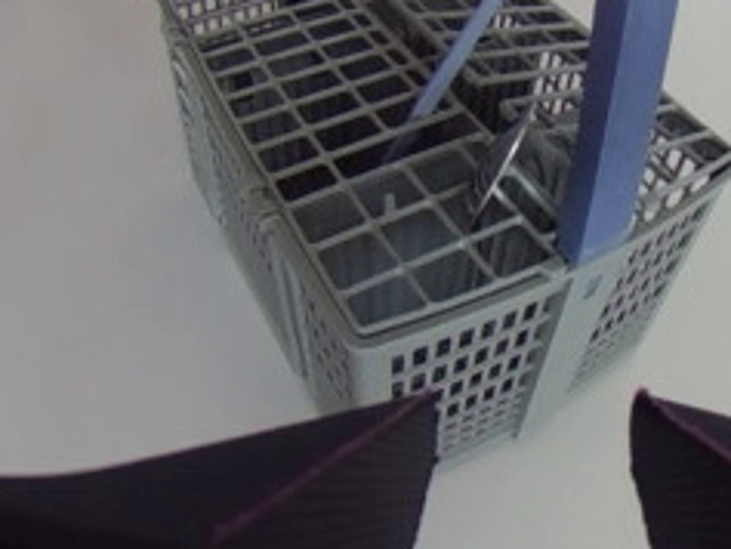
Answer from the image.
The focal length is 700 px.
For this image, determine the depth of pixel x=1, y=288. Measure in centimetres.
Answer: Pixel x=1, y=288 sits about 33.1 centimetres away.
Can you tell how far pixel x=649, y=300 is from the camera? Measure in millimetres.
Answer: Depth: 255 millimetres.
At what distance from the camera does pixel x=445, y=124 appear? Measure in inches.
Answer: Depth: 8.8 inches.
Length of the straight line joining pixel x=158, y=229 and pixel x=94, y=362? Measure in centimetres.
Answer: 8.1 centimetres or so.
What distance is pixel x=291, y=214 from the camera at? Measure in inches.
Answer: Roughly 7.6 inches from the viewpoint.
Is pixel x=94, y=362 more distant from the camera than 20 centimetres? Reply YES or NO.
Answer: YES
